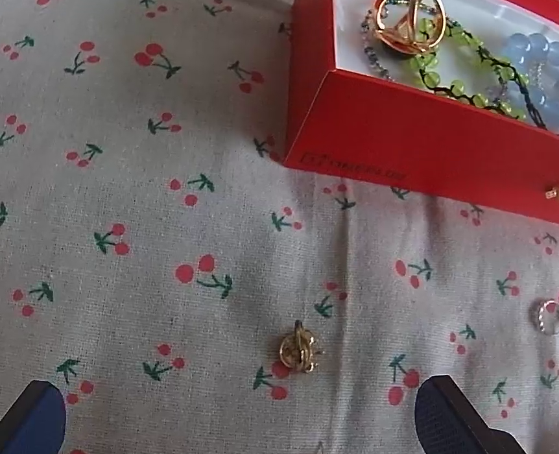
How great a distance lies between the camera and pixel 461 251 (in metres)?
0.183

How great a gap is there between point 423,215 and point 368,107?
62mm

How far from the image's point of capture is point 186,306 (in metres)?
0.152

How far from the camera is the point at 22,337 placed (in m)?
0.134

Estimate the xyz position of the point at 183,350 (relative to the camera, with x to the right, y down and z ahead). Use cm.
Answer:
(-3.0, 3.9, 14.6)

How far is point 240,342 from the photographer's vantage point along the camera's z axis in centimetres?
15.1

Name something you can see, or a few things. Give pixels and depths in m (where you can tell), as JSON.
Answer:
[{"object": "silver ring", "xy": [551, 318]}, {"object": "small gold ring", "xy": [298, 347]}, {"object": "red box", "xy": [437, 146], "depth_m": 0.158}]

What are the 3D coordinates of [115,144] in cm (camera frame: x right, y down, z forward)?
(-5.8, -3.0, 16.2)

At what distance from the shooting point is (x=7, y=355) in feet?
0.428

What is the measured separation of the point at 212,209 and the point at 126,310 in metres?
0.045

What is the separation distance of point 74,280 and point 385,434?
4.56 inches

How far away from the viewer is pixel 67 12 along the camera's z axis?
0.177 meters

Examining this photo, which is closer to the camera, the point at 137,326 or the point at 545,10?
the point at 137,326

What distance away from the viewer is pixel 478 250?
0.606ft

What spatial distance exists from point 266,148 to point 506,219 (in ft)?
0.359

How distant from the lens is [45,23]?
173 millimetres

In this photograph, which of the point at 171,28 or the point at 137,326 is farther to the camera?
the point at 171,28

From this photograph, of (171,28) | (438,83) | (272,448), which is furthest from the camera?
(171,28)
